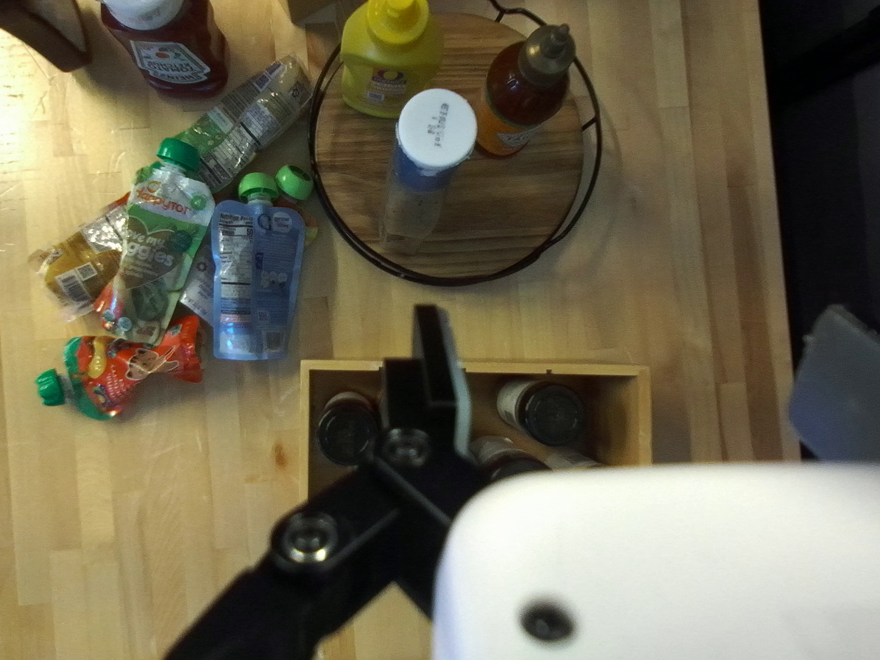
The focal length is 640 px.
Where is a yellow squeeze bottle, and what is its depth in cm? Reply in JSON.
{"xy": [393, 44], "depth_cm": 40.7}
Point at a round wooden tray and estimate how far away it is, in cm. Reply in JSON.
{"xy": [511, 193], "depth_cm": 54.2}
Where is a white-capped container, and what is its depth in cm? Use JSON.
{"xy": [438, 120], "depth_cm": 33.4}
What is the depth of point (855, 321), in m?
0.142
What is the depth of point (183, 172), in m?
0.508
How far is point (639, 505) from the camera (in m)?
0.085
